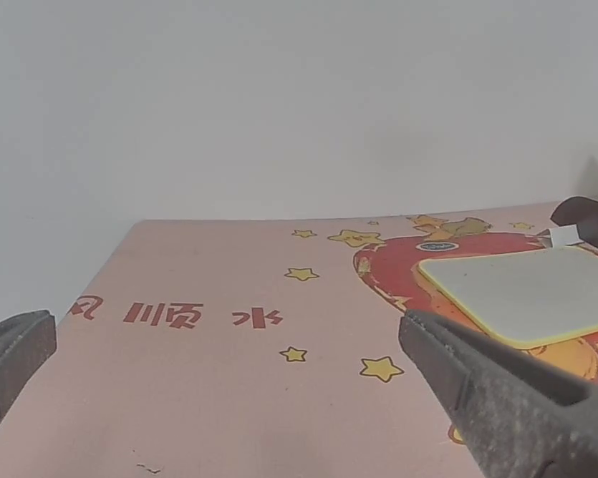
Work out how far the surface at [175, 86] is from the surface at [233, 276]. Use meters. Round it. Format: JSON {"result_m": 0.35}
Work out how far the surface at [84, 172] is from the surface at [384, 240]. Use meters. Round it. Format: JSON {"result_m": 0.51}
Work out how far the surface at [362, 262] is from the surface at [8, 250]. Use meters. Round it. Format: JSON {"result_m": 0.61}
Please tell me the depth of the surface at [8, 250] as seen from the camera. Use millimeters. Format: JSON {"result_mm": 569}
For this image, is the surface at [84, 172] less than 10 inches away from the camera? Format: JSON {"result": false}
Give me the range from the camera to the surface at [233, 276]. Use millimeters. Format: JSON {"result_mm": 425}
